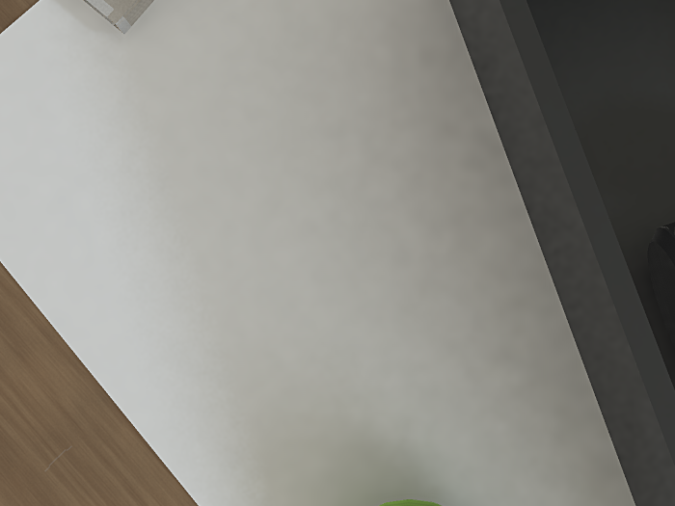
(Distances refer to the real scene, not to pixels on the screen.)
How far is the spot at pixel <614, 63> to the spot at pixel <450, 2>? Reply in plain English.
The Euclidean distance from the spot at pixel <614, 63> to the spot at pixel <450, 2> measures 70 mm.
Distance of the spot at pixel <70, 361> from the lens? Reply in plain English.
By my estimate, the spot at pixel <70, 361> is 485 mm from the camera.
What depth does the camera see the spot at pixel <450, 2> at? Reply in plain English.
Along the camera's viewing axis, the spot at pixel <450, 2> is 489 mm out.
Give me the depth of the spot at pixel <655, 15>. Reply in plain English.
The spot at pixel <655, 15> has a depth from the camera of 480 mm.
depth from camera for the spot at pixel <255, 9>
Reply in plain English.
The camera is separated from the spot at pixel <255, 9> by 500 mm.
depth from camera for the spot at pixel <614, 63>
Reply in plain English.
The distance from the camera to the spot at pixel <614, 63> comes out to 478 mm.
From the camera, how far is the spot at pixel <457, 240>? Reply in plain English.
The spot at pixel <457, 240> is at a depth of 477 mm.
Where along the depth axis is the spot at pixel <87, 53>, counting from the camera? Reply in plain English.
The distance from the camera to the spot at pixel <87, 53> comes out to 504 mm.
